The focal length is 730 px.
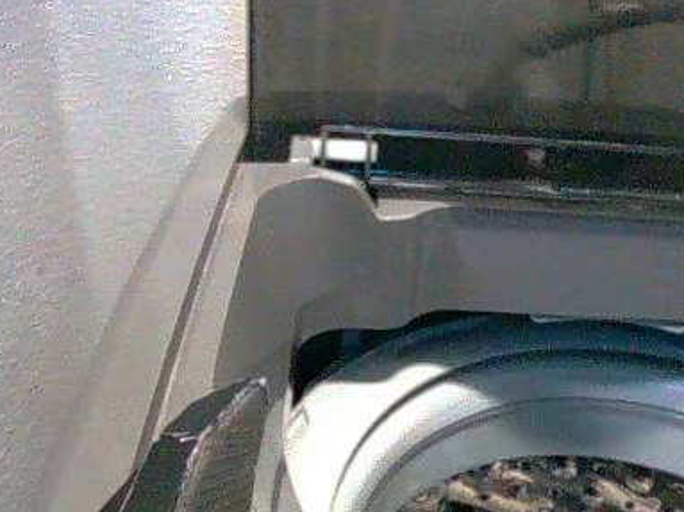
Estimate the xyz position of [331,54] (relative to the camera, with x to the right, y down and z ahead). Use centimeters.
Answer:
(-0.4, -9.8, 36.4)

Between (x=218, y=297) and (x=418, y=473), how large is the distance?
273 millimetres

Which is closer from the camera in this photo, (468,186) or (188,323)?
(188,323)

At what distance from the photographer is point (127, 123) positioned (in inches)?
21.22

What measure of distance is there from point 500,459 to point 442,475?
5.3cm

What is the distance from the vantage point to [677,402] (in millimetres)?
492

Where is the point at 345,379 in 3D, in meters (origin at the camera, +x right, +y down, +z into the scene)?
(0.003, 0.073, 0.428)

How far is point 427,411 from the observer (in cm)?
45.3

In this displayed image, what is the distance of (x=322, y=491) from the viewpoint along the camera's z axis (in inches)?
14.22

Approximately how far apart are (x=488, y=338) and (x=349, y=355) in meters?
0.100

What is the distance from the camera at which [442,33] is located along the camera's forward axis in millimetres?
366

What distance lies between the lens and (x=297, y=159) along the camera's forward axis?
0.362 metres

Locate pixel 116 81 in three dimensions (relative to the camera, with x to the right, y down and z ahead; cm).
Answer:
(-15.4, -12.0, 52.6)

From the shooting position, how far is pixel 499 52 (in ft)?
1.225

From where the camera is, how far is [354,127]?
0.374m

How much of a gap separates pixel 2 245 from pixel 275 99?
18.9 centimetres

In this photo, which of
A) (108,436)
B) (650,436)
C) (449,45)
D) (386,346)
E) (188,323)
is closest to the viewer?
(108,436)

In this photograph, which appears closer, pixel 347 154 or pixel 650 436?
pixel 347 154

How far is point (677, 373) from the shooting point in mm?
485

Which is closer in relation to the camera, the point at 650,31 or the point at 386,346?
the point at 650,31

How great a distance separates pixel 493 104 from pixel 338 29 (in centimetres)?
9.0

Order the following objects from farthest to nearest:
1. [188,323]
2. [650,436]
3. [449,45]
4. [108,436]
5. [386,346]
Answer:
[650,436] → [386,346] → [449,45] → [188,323] → [108,436]

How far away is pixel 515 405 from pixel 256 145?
0.257 meters
